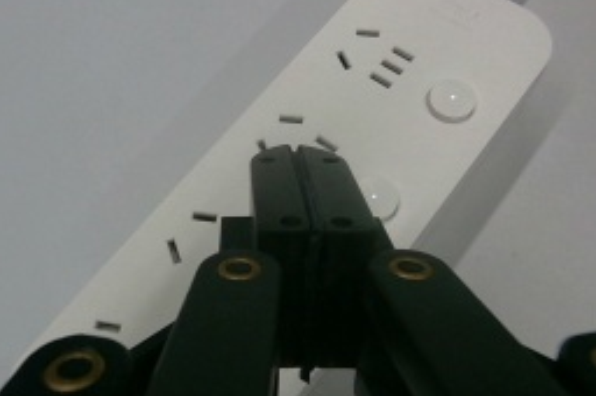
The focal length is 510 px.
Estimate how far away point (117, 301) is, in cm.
14.7
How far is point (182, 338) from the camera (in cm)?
6.3
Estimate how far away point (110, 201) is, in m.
0.194
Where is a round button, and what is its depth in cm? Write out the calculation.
Position in the image: (452, 101)
Endpoints: (427, 101), (476, 101)
Apparent size = 476 - 427 = 49 px
Actual size ≈ 1.5 cm
Distance = focal length * actual size / apparent size = 510 * 1.5 / 49 = 15.6 cm
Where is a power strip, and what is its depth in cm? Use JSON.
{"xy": [396, 92], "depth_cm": 16.4}
